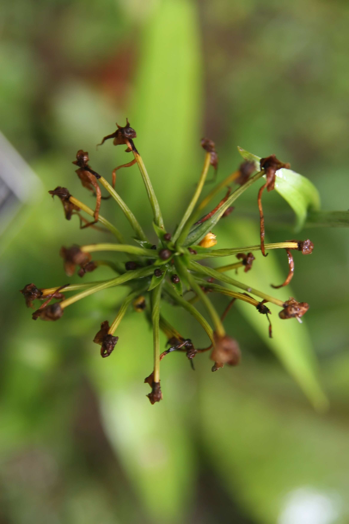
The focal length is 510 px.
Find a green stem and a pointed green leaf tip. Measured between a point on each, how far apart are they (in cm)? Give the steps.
Green stem: at (239, 250), depth ≈ 14.0 cm
Pointed green leaf tip: at (292, 190), depth ≈ 15.6 cm
Offset across the image ≈ 2.6 cm
Depth offset = 15.6 - 14.0 = 1.6 cm
Straight-line distance = sqrt(offset across the image^2 + depth offset^2) = sqrt(2.6^2 + 1.6^2) = 3.1 cm
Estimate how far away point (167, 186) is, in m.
0.234
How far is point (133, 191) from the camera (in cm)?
22.6
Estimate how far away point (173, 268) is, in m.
0.144
